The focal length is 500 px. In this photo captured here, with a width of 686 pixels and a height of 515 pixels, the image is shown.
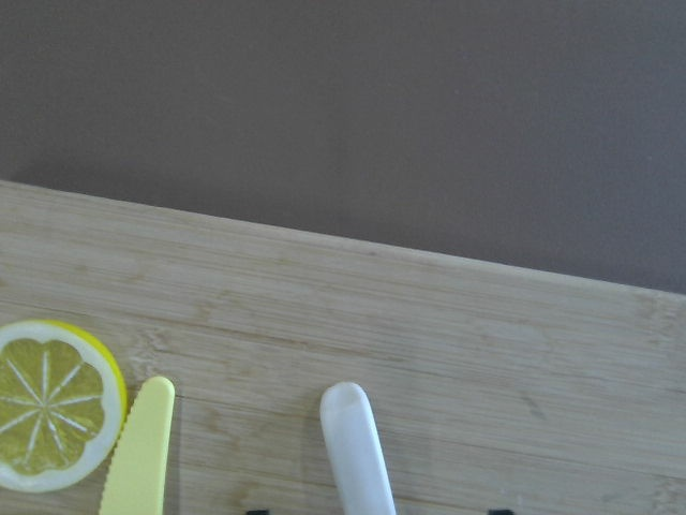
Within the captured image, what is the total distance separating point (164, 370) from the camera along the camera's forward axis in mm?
169

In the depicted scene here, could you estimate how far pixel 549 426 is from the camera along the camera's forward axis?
17.3 cm

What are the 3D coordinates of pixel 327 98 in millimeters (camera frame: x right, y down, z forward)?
(-6, -60, 186)

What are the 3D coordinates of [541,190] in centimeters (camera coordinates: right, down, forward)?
(7.4, -2.6, 18.7)

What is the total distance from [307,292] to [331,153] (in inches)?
2.11

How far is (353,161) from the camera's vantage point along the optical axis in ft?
0.61

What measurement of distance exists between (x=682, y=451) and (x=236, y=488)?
6.15 inches

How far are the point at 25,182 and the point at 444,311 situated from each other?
160 millimetres

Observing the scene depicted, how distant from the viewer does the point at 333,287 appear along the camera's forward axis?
0.17 meters

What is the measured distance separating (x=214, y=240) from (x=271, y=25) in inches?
3.31

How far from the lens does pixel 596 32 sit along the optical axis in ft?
0.61

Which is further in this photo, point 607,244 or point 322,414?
point 607,244

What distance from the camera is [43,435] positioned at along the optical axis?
165mm

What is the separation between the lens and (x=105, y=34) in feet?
0.60

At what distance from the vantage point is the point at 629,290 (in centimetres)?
17.3

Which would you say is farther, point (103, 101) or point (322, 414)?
point (103, 101)

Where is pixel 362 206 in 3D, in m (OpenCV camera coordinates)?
(0.007, -0.020, 0.186)

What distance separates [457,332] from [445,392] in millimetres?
21

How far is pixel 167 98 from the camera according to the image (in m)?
0.18

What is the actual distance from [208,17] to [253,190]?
0.217 feet
